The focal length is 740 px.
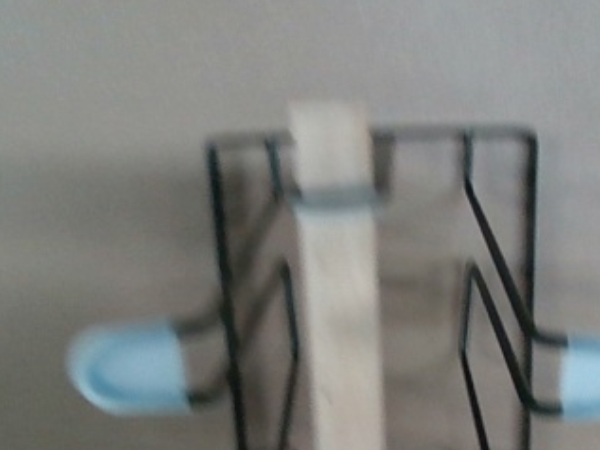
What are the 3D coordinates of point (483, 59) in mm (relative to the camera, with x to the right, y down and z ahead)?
(73, -65, 291)

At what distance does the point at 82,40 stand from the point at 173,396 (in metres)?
0.19

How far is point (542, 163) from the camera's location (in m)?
0.29

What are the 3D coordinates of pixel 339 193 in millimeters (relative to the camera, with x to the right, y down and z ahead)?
(7, -5, 135)

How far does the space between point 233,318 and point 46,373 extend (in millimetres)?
91

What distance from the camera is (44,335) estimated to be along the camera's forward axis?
0.34 metres

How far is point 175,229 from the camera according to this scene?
32.2 centimetres

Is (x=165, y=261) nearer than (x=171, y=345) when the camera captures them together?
No

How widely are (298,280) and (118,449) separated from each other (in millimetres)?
119

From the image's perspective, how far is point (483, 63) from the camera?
291 millimetres

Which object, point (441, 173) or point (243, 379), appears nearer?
point (441, 173)

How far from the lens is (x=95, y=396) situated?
17.1 cm

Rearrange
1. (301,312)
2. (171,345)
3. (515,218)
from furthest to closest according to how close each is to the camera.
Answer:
(301,312), (515,218), (171,345)

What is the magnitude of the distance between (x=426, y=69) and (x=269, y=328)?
12.8 cm

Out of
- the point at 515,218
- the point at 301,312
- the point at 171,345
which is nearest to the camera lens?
the point at 171,345

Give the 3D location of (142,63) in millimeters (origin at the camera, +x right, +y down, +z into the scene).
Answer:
(-62, -64, 311)

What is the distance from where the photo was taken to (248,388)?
1.081 ft

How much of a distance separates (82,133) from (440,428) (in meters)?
0.20

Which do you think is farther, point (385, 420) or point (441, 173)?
point (385, 420)

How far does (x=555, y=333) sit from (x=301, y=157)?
209mm

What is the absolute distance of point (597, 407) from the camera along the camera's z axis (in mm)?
166

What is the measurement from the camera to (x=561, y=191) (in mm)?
295

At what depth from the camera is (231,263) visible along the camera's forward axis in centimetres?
32.0
